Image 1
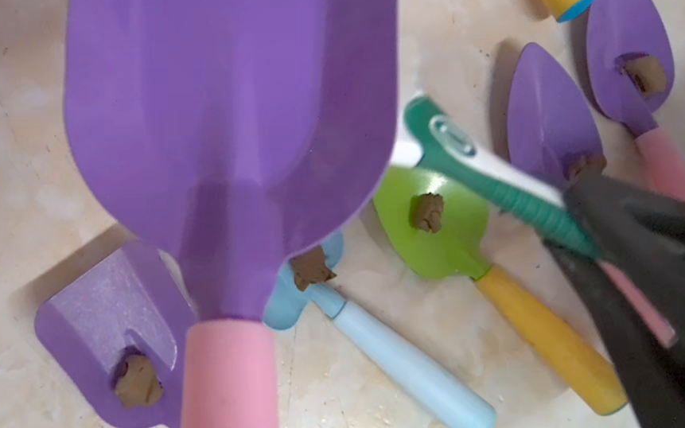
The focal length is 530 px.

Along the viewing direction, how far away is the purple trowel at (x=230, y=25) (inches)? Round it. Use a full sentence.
The distance between the lens and the purple trowel at (x=230, y=25) is 5 inches.
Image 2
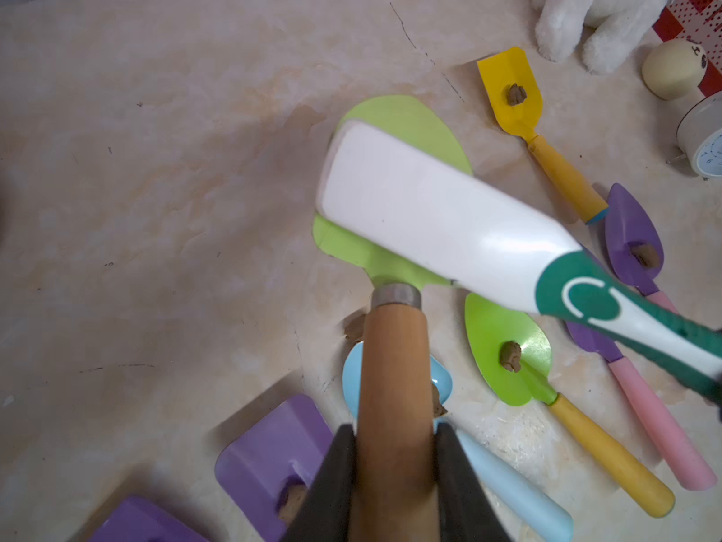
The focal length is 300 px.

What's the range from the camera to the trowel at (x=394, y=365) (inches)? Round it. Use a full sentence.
The estimated depth of the trowel at (x=394, y=365) from the camera is 4 inches.
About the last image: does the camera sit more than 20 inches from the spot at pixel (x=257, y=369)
no
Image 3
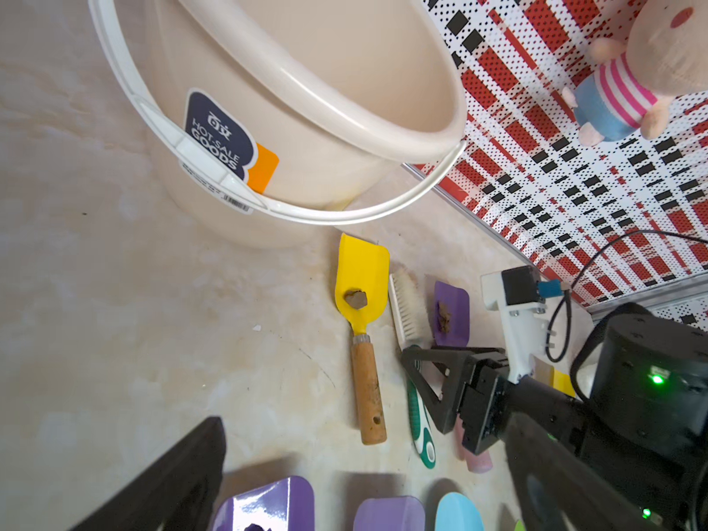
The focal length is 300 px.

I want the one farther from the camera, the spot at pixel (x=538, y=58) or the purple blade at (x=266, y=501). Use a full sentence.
Comparing how far the spot at pixel (x=538, y=58) and the purple blade at (x=266, y=501) are from the camera, the farther is the spot at pixel (x=538, y=58).
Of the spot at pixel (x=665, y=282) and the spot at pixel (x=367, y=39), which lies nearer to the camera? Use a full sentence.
Of the spot at pixel (x=665, y=282) and the spot at pixel (x=367, y=39), nearest the camera position is the spot at pixel (x=367, y=39).
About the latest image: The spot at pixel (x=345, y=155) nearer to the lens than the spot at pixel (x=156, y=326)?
yes
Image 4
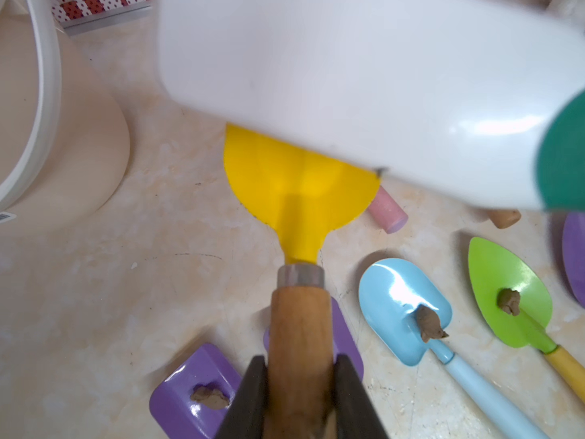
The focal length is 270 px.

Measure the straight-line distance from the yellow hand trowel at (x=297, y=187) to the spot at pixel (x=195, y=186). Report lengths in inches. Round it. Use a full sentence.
distance from the yellow hand trowel at (x=297, y=187) to the spot at pixel (x=195, y=186) is roughly 8 inches
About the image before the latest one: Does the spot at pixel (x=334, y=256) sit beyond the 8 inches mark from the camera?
yes
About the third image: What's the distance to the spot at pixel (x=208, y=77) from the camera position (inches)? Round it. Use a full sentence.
The spot at pixel (x=208, y=77) lies at roughly 6 inches from the camera.
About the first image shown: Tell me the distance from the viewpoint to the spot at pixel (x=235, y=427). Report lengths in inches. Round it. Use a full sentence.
Seen from the camera, the spot at pixel (x=235, y=427) lies at a depth of 3 inches.
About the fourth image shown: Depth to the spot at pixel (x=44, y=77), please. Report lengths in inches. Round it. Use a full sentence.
The estimated depth of the spot at pixel (x=44, y=77) from the camera is 6 inches.
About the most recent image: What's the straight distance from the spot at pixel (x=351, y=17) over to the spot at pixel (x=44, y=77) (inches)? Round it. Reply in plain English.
Straight-line distance, the spot at pixel (x=351, y=17) to the spot at pixel (x=44, y=77): 8 inches.
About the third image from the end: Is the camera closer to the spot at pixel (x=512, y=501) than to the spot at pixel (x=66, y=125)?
yes
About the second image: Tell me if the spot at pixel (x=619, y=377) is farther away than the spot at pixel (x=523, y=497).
yes
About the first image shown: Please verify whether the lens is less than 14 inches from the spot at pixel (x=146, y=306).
yes
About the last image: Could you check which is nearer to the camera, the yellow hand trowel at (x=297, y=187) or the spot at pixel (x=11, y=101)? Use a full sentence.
Of the two, the yellow hand trowel at (x=297, y=187) and the spot at pixel (x=11, y=101), the one nearest the camera is the yellow hand trowel at (x=297, y=187).
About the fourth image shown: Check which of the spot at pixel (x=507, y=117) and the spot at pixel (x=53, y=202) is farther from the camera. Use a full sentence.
Between the spot at pixel (x=507, y=117) and the spot at pixel (x=53, y=202), the more distant from the lens is the spot at pixel (x=53, y=202).
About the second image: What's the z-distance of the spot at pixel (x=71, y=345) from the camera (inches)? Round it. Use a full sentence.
From the lens, the spot at pixel (x=71, y=345) is about 10 inches away.
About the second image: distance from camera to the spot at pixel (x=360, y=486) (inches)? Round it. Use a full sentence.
Along the camera's viewing axis, the spot at pixel (x=360, y=486) is 3 inches out.
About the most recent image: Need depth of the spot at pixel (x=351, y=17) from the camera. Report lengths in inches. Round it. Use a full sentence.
The spot at pixel (x=351, y=17) lies at roughly 2 inches from the camera.
